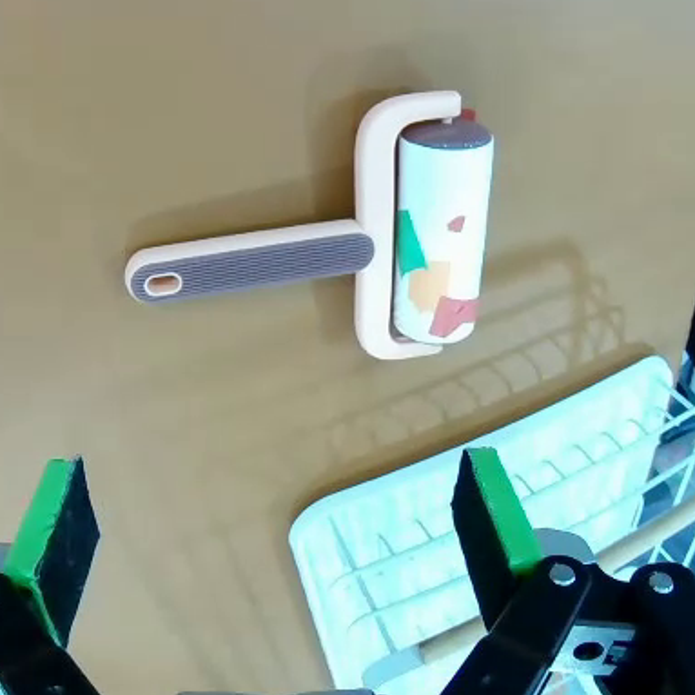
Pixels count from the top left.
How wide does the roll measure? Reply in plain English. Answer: Best guess: 1.7 inches.
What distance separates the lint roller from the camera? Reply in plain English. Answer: Roughly 11.7 inches from the viewpoint.
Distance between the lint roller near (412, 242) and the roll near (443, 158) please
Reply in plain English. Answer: 1.8 inches or so.
